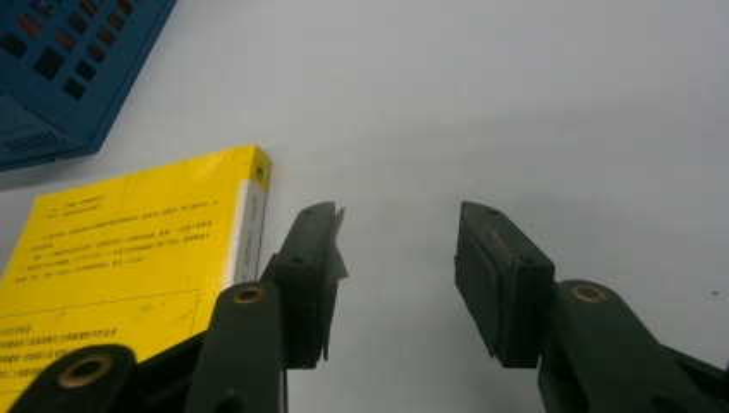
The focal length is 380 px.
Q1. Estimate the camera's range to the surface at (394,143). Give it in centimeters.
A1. 16.8

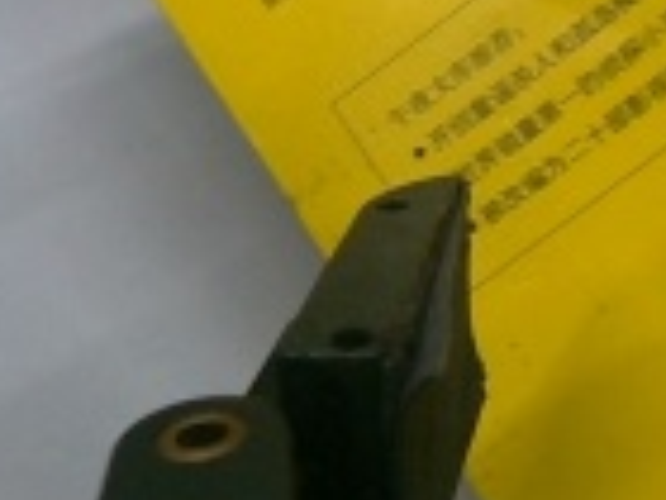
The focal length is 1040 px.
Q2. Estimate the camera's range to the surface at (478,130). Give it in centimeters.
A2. 14.6

